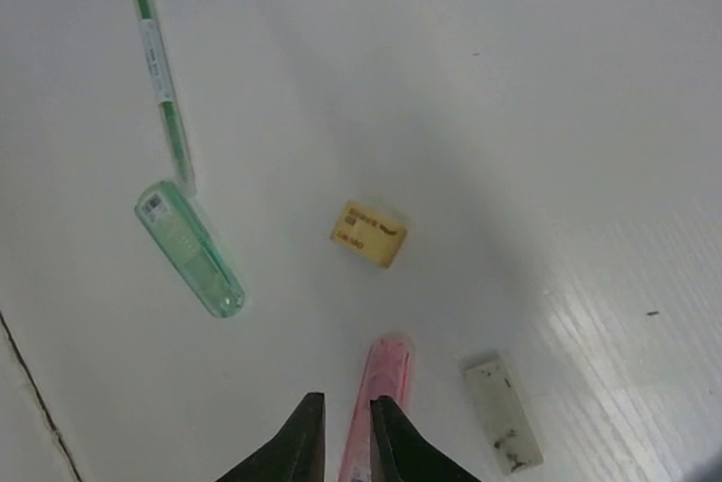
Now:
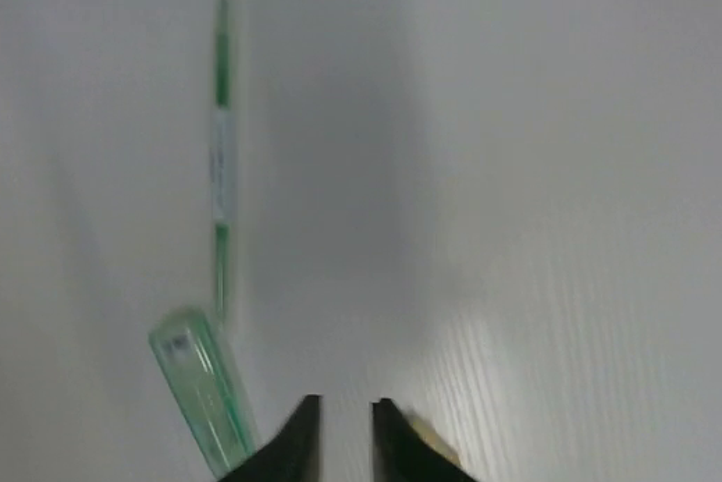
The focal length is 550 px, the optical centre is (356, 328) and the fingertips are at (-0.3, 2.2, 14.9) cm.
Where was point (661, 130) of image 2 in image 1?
out of view
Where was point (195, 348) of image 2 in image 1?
[168, 206]
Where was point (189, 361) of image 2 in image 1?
[165, 215]
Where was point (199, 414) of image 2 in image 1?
[182, 257]
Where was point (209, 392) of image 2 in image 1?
[186, 237]
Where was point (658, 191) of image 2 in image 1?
out of view
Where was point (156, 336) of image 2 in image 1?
[137, 205]
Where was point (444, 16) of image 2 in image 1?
out of view
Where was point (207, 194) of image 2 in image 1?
[149, 82]
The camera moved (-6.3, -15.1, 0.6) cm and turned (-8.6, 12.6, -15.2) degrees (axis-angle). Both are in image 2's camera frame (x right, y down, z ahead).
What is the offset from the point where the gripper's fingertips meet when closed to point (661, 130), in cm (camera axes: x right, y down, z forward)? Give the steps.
Same point in image 1: out of view, so can't triangulate
Estimated depth ≈ 22.8 cm
Right of the camera ≈ 12.8 cm
Down from the camera ≈ -8.3 cm
Offset = (right, down, depth) - fingertips = (12.8, -8.3, 22.8) - (-0.3, 2.2, 14.9) = (13.1, -10.5, 7.9) cm
Between the fingers? no
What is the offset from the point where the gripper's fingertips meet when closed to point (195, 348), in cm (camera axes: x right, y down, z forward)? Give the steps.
Same point in image 1: (168, 206)
Lens distortion: small
Corrected for the turn = (168, 206) rotated by (8.6, -12.6, 15.2) degrees = (64, 27)
Disparity in y = 27 - 348 = -321 px
Pixels from centre = 27 - 328 = -301 px
Depth = (focal length × move down - pixels from centre × move ahead) / disparity = (550 × (-15.1) - (-301) × 0.6) / (-321) = (-8305 - (-180.6)) / (-321) = -8124.4 / (-321) = 25.3 cm
Right of the camera = (x - centre x) × depth / focal length = (195 - 356) × 25.3 / 550 = -7.4 cm
Down from the camera = (y - centre y) × depth / focal length = (348 - 328) × 25.3 / 550 = 0.9 cm
Offset = (right, down, depth) - fingertips = (-7.4, 0.9, 25.3) - (-0.3, 2.2, 14.9) = (-7.1, -1.3, 10.4) cm
Between the fingers? no
